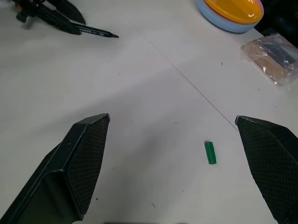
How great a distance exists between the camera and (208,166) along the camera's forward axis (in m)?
0.269

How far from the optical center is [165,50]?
40.7 centimetres

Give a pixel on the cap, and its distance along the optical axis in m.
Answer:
[210,152], 0.278 m

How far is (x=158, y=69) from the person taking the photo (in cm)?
36.7

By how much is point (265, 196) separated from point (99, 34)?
368mm

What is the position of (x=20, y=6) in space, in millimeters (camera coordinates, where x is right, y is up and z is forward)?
(-202, 167, 292)

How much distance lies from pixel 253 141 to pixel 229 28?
0.517 m

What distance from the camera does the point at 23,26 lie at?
11.98 inches

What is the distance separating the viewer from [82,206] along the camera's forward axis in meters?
0.068

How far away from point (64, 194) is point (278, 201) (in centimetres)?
7.8

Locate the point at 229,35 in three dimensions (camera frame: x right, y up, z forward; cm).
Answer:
(25.1, 23.0, 55.2)

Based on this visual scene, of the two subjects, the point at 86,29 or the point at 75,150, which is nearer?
the point at 75,150

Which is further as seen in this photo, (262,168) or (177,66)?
(177,66)

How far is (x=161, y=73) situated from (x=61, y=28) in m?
0.202

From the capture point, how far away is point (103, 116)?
0.095 meters

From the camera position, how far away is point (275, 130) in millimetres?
73

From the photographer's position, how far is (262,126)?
0.078m
